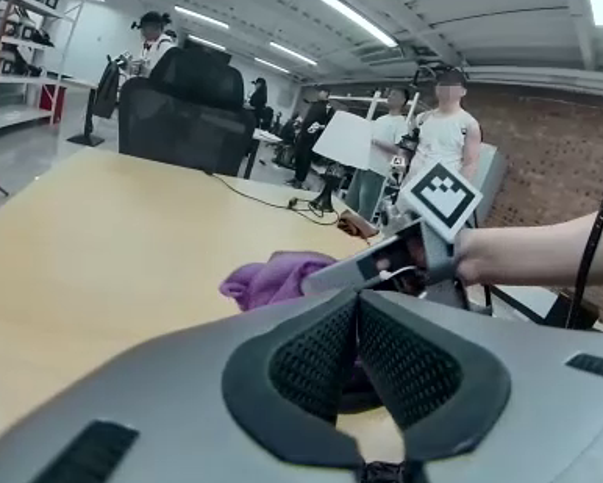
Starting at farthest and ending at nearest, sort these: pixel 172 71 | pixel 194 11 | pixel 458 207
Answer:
pixel 194 11, pixel 172 71, pixel 458 207

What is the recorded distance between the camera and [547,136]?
4.998 feet

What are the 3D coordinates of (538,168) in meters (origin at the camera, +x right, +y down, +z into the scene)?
(2.549, -0.648, 1.684)

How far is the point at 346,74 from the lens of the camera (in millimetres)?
4255

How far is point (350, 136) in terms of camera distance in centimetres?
73.5

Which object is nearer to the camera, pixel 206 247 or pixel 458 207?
pixel 458 207

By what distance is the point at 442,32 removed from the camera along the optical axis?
6.116 feet

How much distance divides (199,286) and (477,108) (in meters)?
3.583

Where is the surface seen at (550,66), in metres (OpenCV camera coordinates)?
(2.933, -1.924, 1.290)

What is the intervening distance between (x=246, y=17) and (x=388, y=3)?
11.466ft

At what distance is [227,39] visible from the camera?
4.164 meters

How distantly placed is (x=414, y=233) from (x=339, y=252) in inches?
16.57

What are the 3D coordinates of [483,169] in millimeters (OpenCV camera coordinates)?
(1822, -646, 1850)

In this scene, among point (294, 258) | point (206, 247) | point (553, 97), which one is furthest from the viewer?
point (553, 97)

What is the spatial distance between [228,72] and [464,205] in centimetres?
94.1

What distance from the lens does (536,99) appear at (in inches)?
60.22

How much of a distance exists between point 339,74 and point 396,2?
2880mm

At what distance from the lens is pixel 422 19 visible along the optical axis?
1.820 meters

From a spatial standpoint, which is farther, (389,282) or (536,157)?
(536,157)

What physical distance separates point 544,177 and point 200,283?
3.056 m

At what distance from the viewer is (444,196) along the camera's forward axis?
0.615 feet

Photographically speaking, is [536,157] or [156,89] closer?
[156,89]

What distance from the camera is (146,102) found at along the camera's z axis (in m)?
0.679
